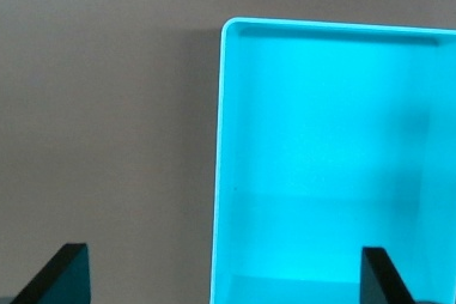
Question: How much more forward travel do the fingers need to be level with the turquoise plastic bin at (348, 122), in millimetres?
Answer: Roughly 357 mm

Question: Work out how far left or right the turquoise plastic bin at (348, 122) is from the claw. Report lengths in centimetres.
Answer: Right by 11.4 cm

